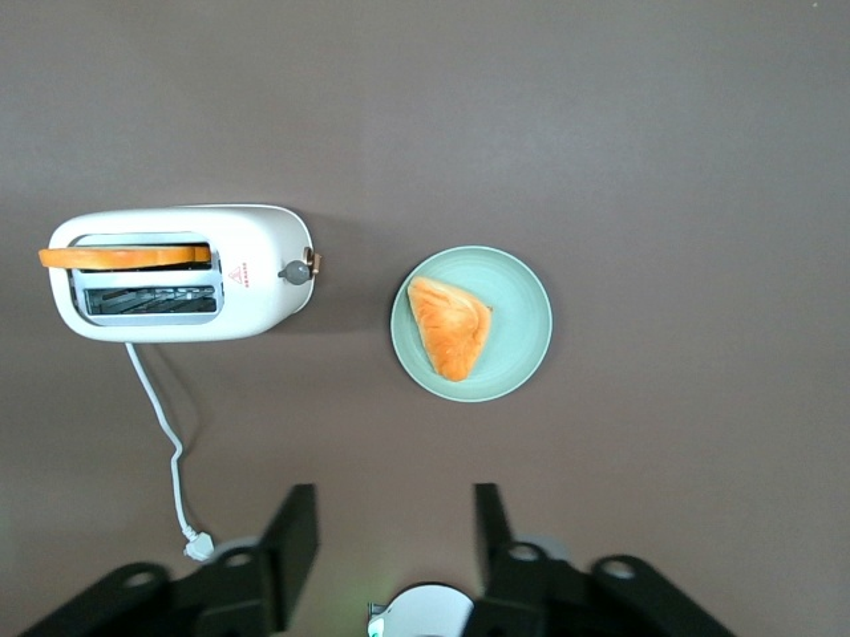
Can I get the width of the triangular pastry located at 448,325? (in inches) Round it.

About 4in across.

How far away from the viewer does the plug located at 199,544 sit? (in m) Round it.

0.72m from the camera.

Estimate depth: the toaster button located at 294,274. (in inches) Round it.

The toaster button located at 294,274 sits about 20in away.

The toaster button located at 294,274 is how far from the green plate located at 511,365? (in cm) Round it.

Just about 30cm.

